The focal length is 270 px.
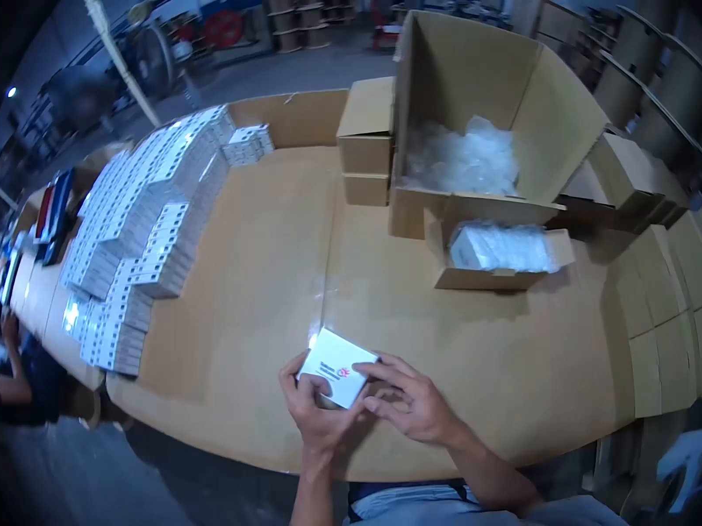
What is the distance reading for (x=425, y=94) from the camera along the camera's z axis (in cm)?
50.4

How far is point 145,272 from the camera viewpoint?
0.469 metres

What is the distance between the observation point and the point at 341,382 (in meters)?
0.337

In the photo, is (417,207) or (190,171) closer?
(417,207)

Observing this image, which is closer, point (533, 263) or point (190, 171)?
point (533, 263)

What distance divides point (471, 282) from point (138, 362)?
0.766m

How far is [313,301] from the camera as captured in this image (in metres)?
0.521

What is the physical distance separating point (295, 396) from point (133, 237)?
49.7 cm

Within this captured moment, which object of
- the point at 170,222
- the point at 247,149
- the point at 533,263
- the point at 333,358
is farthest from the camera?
the point at 247,149

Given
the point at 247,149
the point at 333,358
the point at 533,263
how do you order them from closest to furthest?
the point at 333,358, the point at 533,263, the point at 247,149

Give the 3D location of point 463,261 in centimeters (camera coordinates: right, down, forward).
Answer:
(20.9, -0.3, 47.1)

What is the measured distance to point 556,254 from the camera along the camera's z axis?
1.304 ft

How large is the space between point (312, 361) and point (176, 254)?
396mm

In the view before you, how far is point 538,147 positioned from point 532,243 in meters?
0.200

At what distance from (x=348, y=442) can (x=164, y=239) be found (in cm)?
55.7

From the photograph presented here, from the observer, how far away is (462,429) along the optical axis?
0.273 m

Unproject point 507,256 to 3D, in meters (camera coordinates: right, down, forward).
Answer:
(0.267, -0.012, 0.409)

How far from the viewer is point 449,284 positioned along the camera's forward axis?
48.7cm

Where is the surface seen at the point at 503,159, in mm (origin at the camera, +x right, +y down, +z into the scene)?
(383, -263, 571)

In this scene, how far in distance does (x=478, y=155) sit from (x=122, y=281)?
0.918 m

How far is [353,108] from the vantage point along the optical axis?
1.469 feet

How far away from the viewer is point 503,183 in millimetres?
497

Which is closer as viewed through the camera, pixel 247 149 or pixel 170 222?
pixel 170 222
